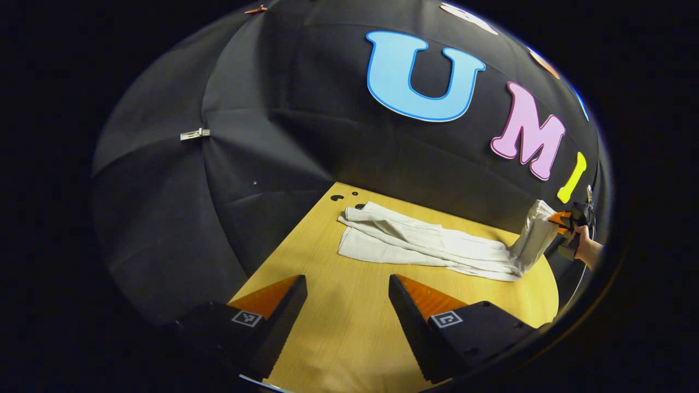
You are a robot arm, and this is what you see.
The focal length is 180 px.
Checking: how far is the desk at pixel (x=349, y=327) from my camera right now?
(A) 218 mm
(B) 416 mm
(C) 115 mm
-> (A)
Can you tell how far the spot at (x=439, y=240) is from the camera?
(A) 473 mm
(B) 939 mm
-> (A)
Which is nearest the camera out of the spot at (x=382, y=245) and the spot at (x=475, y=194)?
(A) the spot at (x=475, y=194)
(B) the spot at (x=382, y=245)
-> (B)
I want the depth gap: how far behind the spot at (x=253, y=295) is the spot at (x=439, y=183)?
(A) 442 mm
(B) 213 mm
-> (A)
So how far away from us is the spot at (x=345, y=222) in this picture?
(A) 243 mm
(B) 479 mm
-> (B)
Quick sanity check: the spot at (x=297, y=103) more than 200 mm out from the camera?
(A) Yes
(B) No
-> (A)
